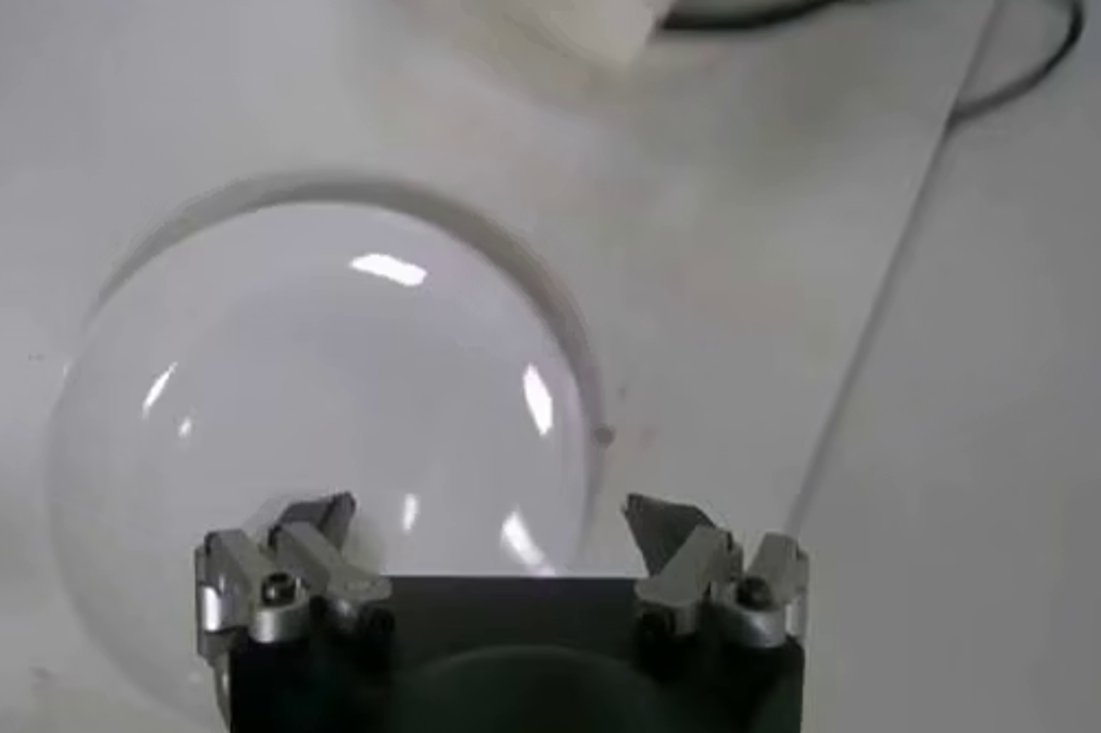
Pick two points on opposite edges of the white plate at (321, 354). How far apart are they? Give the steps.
Real span ≈ 30.6 cm
Edges: (53, 530), (551, 329)
Span in pixels = √((551 - 53)² + (530 - 329)²) = 537 px
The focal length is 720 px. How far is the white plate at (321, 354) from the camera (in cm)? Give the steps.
Distance from the camera = focal length · real span / span in pixels = 720 · 30.6 / 537 = 41.0 cm
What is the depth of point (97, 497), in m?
0.403
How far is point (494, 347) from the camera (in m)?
0.435
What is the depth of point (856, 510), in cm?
48.3
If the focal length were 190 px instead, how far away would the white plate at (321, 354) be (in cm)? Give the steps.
Distance from the camera = focal length · real span / span in pixels = 190 · 30.6 / 537 = 10.8 cm
